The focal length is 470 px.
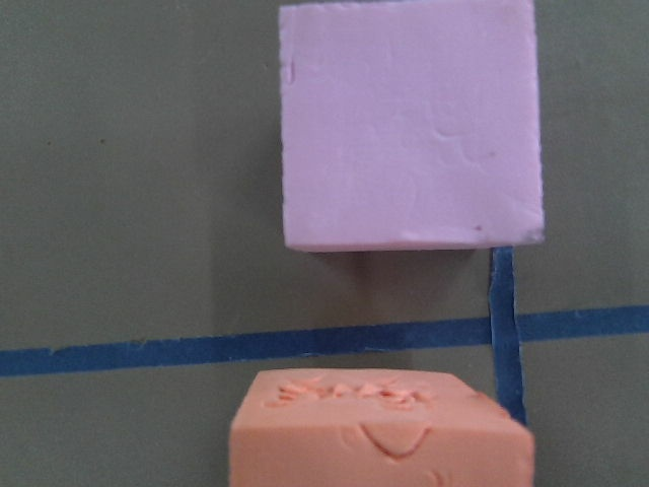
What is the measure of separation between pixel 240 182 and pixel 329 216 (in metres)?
0.07

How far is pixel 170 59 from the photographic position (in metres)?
0.17

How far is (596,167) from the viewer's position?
0.552 feet

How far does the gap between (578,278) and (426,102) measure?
9.6cm

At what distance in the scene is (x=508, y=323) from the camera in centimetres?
16.7

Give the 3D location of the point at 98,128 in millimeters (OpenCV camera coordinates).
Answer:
(-84, -44, 175)

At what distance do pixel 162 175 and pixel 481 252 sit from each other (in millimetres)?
119

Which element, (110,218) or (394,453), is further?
(110,218)

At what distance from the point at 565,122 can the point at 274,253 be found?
115 millimetres

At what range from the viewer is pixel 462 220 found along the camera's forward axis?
4.41 inches

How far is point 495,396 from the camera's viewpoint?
165mm

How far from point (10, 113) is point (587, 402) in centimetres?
23.5

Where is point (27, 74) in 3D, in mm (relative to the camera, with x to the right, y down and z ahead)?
(-112, -65, 177)

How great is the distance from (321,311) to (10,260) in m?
0.12

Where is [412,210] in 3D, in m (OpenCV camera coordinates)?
(0.021, -0.009, 0.113)

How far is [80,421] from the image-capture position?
0.17 metres

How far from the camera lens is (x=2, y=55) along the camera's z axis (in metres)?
0.18

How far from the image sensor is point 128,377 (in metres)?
0.17

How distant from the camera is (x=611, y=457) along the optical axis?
163 millimetres

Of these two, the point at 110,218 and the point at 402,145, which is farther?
the point at 110,218

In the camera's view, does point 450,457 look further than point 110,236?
No
